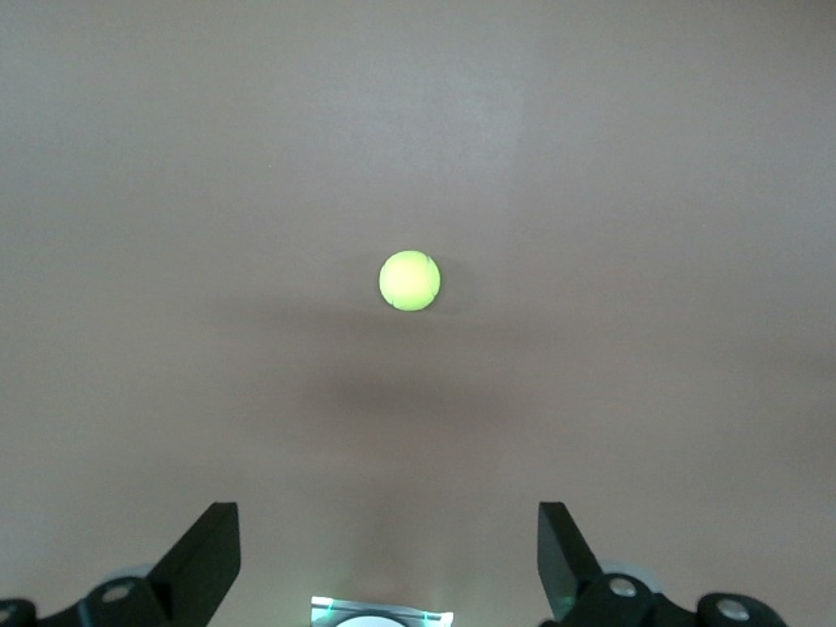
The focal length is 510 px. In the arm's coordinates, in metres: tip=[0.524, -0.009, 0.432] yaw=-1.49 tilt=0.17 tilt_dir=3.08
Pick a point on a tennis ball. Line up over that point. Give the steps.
Tennis ball: pixel (410, 277)
Spot straight below the gripper: (420, 286)
Gap right in the image ≈ -0.009 m
Gap up in the image ≈ 0.010 m
Image right, in the arm's axes = (cos(yaw), sin(yaw)) = (cos(-1.49), sin(-1.49)) = (0.081, -0.997)
Image up, in the arm's axes = (-sin(yaw), cos(yaw)) = (0.997, 0.081)
Move = gap right × image right + gap up × image up = -0.009 × (0.081, -0.997) + 0.010 × (0.997, 0.081) = (0.009, 0.010) m
Goal = tip + move = (0.524, -0.009) + (0.009, 0.010) = (0.533, 0.001) m
Distance to move = √(0.009² + 0.010²) = 0.013 m
Lined up before the move (within 0.02 m)? 0.013 < 0.02, so yes
